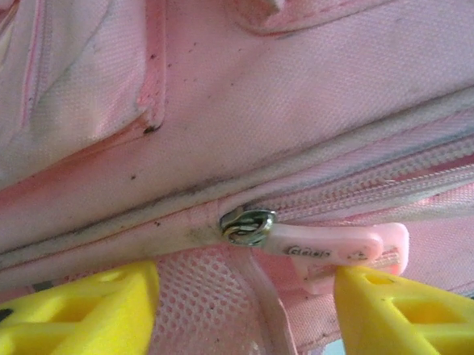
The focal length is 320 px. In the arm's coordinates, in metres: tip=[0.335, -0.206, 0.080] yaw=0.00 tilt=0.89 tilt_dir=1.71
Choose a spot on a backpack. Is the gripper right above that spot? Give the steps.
Backpack: at (195, 169)
Going straight down, the gripper lands at: (246, 279)
Gap right in the picture: about -0.010 m
Gap up in the picture: about 0.026 m
Picture right, in the arm's axes = (cos(yaw), sin(yaw)) = (cos(0.00), sin(0.00)) = (1.000, 0.000)
Picture up, in the arm's axes = (-sin(yaw), cos(yaw)) = (0.000, 1.000)
Move = gap right * picture right + gap up * picture up = -0.010 * (1.000, 0.000) + 0.026 * (0.000, 1.000) = (-0.010, 0.026) m
New position = tip + move = (0.335, -0.206) + (-0.010, 0.026) = (0.325, -0.180) m
Distance to move = sqrt((-0.010)^2 + 0.026^2) = 0.028 m
Lined up (within 0.02 m)? 0.028 >= 0.02, so no
